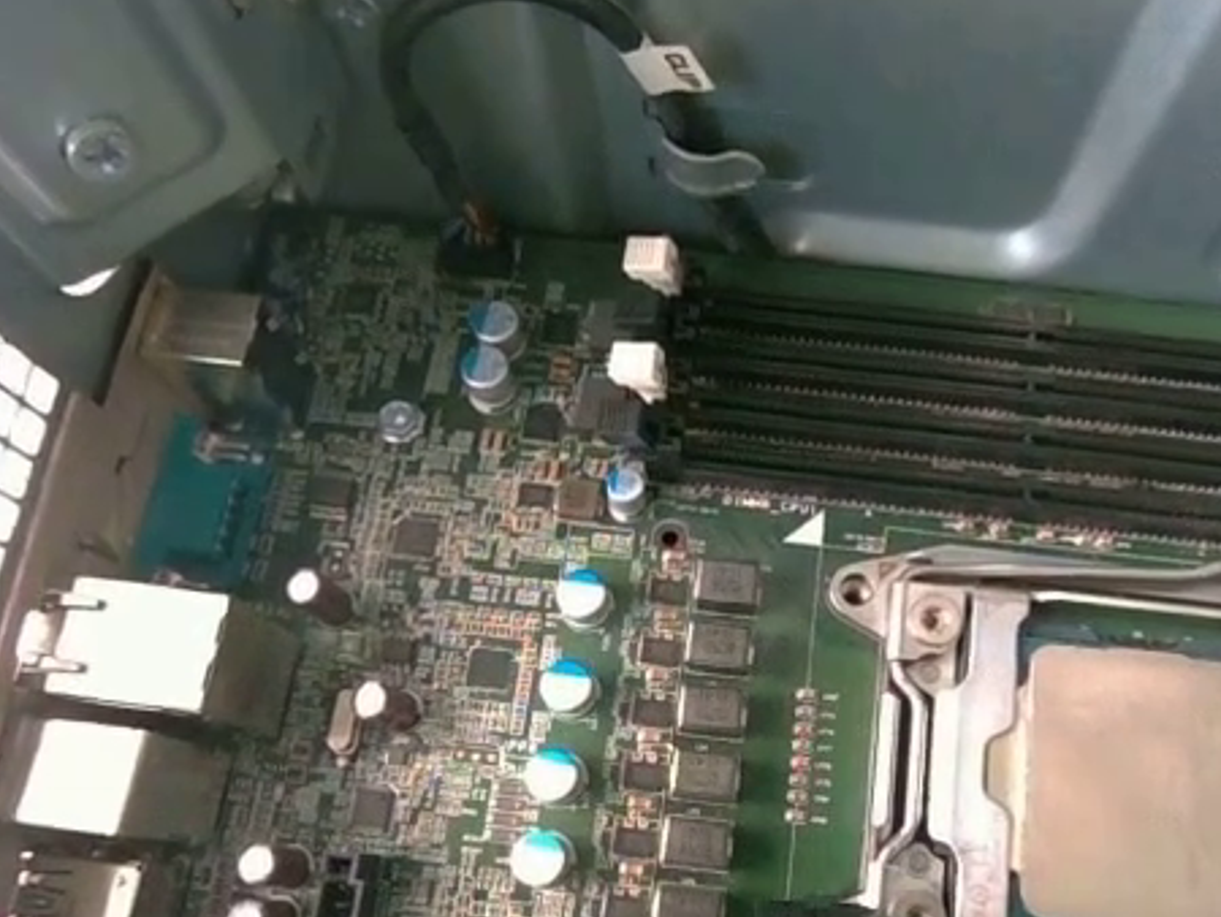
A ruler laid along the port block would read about 3.7 centimetres.
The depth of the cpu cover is 16.6 centimetres.
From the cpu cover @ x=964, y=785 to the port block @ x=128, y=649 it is 12.2 centimetres.
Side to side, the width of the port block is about 1.7 centimetres.
